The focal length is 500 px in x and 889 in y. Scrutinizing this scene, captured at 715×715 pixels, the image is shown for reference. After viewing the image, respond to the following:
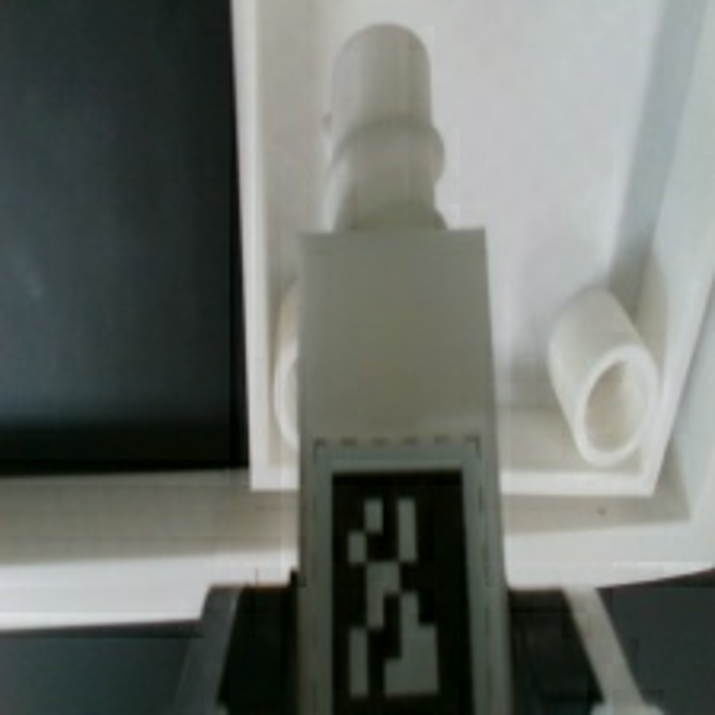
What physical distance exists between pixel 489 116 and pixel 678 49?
0.068 m

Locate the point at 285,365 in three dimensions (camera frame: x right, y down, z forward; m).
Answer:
(-0.028, 0.003, 0.181)

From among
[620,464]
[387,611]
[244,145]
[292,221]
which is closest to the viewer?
[387,611]

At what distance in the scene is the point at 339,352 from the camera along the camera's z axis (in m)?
0.076

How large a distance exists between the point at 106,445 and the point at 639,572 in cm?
23.7

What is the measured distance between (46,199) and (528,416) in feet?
0.641

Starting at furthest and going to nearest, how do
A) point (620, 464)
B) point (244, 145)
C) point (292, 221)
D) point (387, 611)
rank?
point (620, 464) → point (292, 221) → point (244, 145) → point (387, 611)

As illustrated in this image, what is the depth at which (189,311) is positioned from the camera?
7.86 inches

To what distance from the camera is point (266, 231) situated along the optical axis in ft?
0.619

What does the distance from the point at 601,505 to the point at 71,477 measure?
0.759 feet

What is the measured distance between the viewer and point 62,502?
212 mm

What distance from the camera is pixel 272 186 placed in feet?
0.604

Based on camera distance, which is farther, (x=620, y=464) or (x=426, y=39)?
(x=620, y=464)

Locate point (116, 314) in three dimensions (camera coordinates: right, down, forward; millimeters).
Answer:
(-96, -8, 197)

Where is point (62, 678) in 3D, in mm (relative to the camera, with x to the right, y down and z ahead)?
(-152, 93, 256)

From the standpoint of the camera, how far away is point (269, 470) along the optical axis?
0.194m

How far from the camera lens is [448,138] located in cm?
18.4

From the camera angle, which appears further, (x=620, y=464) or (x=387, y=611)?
(x=620, y=464)

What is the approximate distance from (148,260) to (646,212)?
0.634 ft

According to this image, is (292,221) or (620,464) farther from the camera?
(620,464)

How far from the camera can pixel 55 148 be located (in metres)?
0.176

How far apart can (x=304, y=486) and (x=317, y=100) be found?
0.391 feet

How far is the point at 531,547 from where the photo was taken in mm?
218
